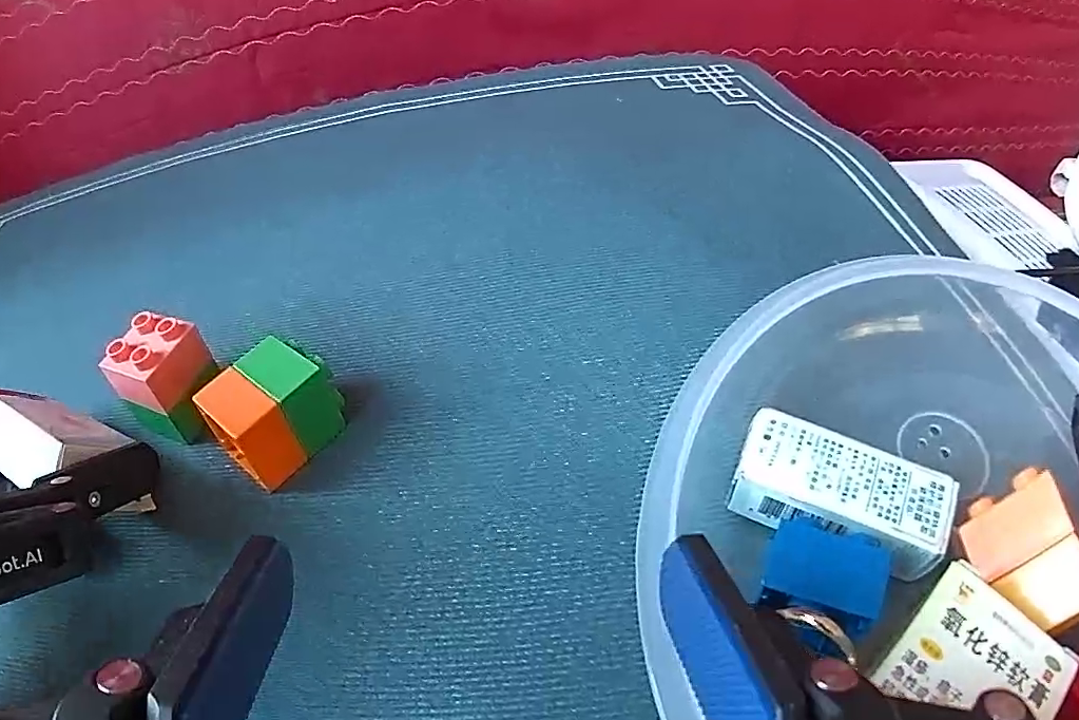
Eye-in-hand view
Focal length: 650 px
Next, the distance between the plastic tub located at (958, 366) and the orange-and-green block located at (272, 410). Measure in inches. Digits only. 9.7
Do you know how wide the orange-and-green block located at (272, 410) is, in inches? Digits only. 1.7
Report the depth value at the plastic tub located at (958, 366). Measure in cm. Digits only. 19.2
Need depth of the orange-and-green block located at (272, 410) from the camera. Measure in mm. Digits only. 205
